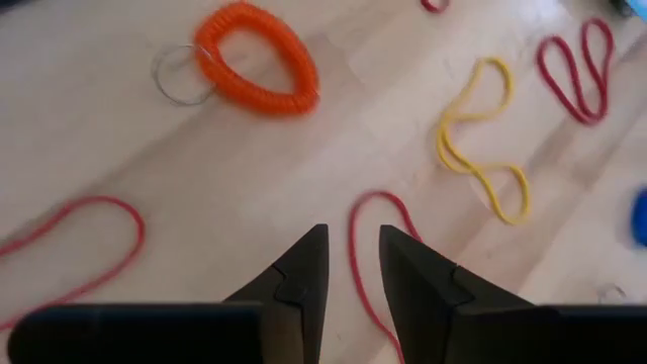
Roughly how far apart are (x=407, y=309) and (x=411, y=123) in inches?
4.74

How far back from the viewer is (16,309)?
0.11 m

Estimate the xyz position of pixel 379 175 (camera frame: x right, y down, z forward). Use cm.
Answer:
(2.7, -0.5, 16.8)

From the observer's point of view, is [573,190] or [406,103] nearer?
[406,103]

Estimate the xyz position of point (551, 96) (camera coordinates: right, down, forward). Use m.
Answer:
(0.152, -0.060, 0.219)

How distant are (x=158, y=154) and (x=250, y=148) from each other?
0.123 ft

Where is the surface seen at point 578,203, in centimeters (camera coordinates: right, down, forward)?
(17.0, 1.3, 21.8)

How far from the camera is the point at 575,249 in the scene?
0.21 metres

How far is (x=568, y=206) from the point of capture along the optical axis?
0.21 metres

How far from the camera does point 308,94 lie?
0.503 feet

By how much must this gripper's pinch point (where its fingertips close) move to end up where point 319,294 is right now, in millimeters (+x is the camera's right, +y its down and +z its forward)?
(-12, 8, -29)

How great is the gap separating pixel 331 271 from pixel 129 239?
0.09m

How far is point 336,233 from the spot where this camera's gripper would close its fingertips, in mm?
47

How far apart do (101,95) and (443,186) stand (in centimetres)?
16.6

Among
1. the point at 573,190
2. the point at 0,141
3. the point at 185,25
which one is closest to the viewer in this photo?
the point at 0,141

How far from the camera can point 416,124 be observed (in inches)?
7.03

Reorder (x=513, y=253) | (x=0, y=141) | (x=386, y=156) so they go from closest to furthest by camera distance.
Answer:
(x=0, y=141)
(x=386, y=156)
(x=513, y=253)

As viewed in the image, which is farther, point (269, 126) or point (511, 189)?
point (511, 189)

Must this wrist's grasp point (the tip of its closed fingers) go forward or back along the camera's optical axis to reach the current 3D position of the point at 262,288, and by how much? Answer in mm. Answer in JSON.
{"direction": "back", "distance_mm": 45}

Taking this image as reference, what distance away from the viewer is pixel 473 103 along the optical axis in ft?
0.64

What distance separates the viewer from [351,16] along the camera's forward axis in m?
0.17

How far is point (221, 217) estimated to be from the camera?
0.14 m

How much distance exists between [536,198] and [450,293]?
181 millimetres

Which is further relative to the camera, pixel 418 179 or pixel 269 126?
pixel 418 179

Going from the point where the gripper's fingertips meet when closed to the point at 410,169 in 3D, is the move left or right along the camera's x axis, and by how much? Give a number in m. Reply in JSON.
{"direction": "right", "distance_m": 0.035}

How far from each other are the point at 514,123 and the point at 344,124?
0.12 m

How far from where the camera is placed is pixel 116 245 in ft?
0.41
